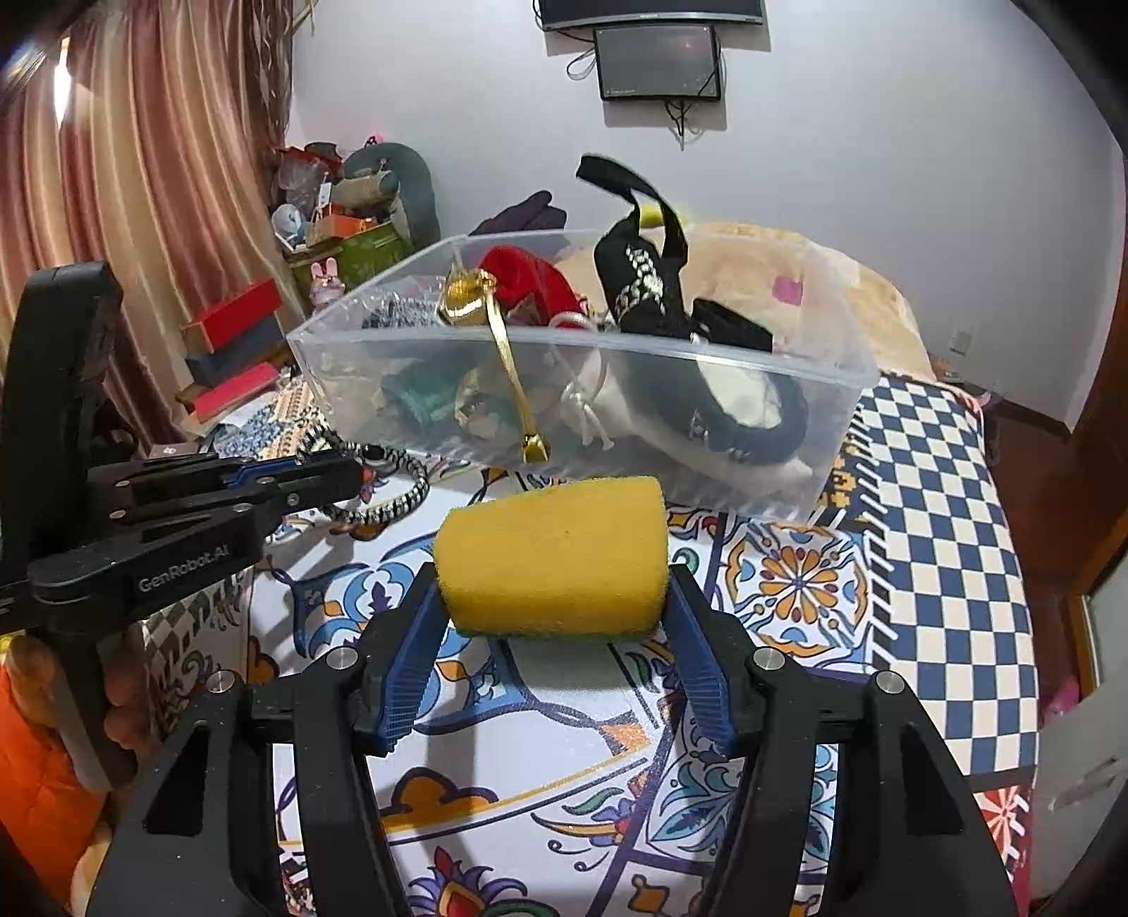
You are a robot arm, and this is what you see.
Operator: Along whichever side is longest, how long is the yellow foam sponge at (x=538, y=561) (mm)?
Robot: Estimated 59 mm.
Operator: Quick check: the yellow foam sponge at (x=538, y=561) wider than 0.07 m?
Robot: no
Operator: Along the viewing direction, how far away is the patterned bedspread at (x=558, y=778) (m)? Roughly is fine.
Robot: I'd estimate 0.10 m.
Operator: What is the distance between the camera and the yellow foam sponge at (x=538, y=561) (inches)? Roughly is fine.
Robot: 4 in from the camera.
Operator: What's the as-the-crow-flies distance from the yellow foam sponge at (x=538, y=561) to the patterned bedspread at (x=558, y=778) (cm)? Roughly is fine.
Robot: approx 7 cm
